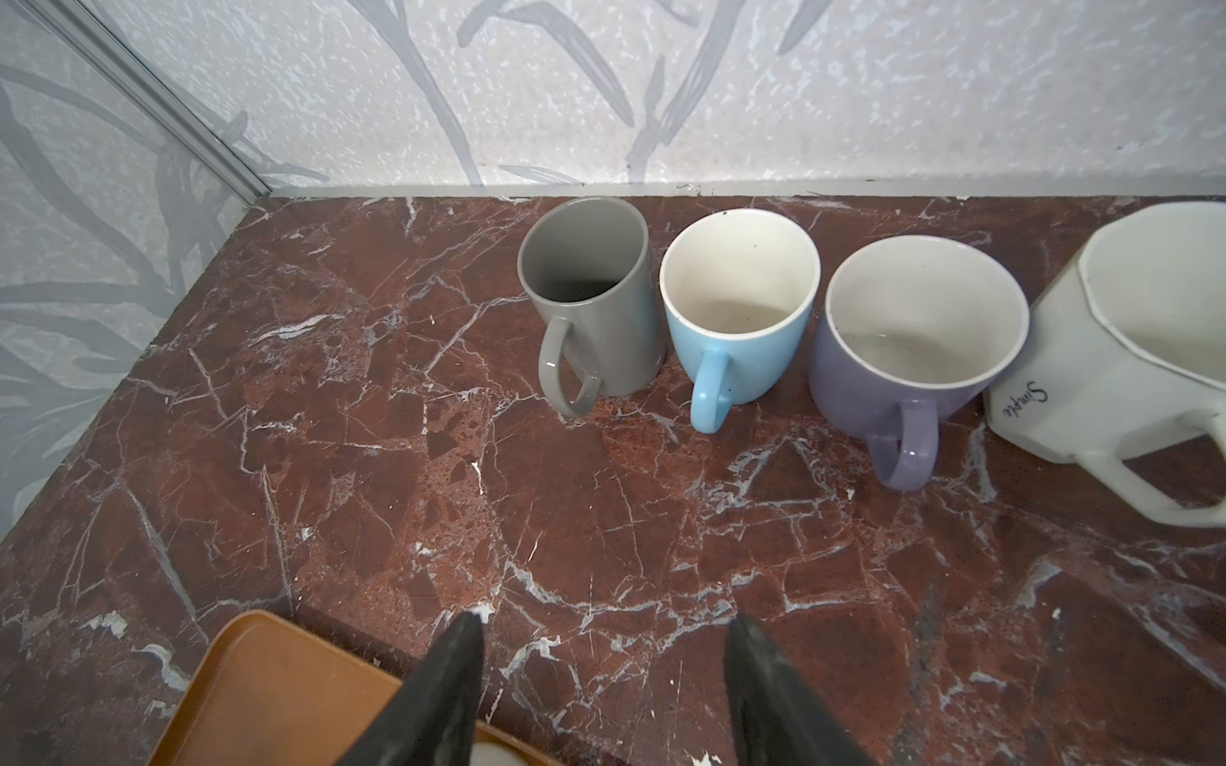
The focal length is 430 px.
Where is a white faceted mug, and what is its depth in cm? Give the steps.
Pixel: (1108, 389)
Opposite edges: (1105, 226), (1105, 485)
Apparent size = 485 - 226 = 259 px
True size ≈ 11.2 cm
Distance from the camera = focal length × true size / apparent size = 430 × 11.2 / 259 = 18.6 cm
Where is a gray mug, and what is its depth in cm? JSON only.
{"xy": [585, 253], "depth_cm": 29.5}
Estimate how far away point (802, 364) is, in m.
0.309
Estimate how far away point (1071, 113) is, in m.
0.312
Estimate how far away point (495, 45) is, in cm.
38.7
